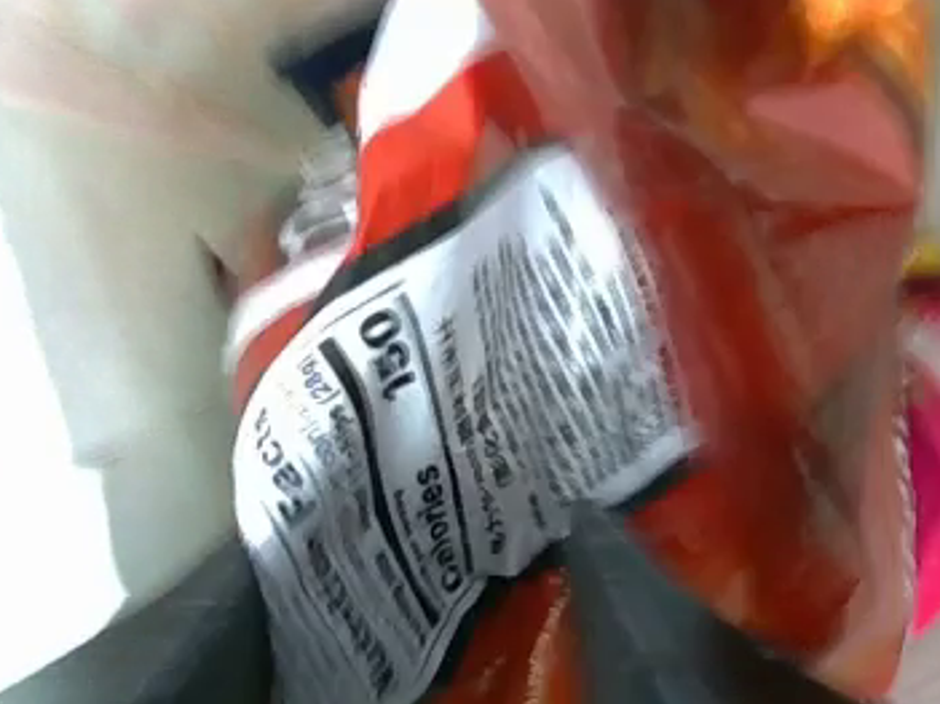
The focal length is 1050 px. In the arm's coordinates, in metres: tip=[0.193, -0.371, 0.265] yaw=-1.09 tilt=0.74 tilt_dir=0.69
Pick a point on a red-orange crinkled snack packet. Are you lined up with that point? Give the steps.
Red-orange crinkled snack packet: pixel (502, 360)
Going straight down, the gripper lands at: (433, 510)
Gap right in the picture: about 0.012 m
Gap up in the picture: about 0.024 m
Picture right, in the arm's axes = (cos(yaw), sin(yaw)) = (cos(-1.09), sin(-1.09)) = (0.462, -0.887)
Picture up, in the arm's axes = (-sin(yaw), cos(yaw)) = (0.887, 0.462)
Move = gap right * picture right + gap up * picture up = 0.012 * (0.462, -0.887) + 0.024 * (0.887, 0.462) = (0.027, 0.000) m
New position = tip + move = (0.193, -0.371) + (0.027, 0.000) = (0.220, -0.371) m
Distance to move = sqrt(0.027^2 + 0.000^2) = 0.027 m
Lined up (within 0.02 m)? 0.027 >= 0.02, so no
